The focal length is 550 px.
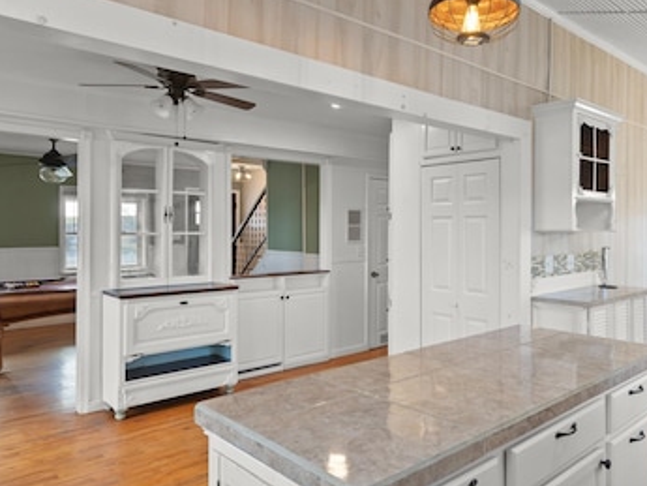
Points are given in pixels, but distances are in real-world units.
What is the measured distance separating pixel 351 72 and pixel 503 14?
87cm

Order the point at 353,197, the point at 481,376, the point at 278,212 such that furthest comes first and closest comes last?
the point at 278,212 → the point at 353,197 → the point at 481,376

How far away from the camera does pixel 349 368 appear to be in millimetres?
1959

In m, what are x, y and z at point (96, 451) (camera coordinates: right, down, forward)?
(-1.44, 1.33, 3.66)

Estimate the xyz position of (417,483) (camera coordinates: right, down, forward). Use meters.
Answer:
(0.20, 0.51, 1.17)

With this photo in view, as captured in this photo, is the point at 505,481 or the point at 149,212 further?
the point at 149,212

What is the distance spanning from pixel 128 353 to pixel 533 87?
356 cm

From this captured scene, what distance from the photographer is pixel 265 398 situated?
1.64 m

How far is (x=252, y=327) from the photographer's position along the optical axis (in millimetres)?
5405

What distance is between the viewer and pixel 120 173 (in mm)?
4452

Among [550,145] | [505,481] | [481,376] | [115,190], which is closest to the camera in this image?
[505,481]

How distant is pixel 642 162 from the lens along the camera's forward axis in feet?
17.2

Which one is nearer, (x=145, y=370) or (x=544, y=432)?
(x=544, y=432)

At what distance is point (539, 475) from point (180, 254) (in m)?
3.85

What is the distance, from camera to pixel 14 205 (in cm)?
794

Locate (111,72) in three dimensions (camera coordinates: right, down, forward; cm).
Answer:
(-148, -121, 396)

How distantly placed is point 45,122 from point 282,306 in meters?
2.67

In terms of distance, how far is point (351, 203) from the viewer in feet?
20.1

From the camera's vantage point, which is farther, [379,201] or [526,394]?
[379,201]

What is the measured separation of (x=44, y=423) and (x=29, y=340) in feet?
11.1

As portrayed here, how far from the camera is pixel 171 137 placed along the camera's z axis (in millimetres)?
4655

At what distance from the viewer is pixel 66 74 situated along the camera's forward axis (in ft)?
12.7

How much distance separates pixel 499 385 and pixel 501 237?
2.20m
